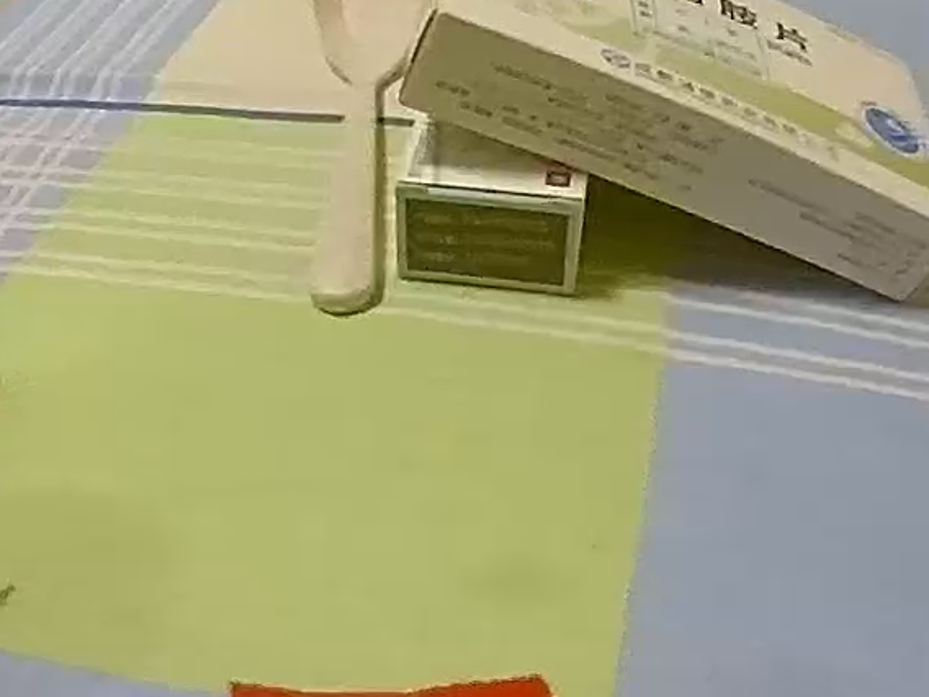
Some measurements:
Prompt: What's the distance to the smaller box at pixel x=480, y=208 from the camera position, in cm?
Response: 24.3

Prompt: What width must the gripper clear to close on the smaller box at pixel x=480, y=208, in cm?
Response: 3.9

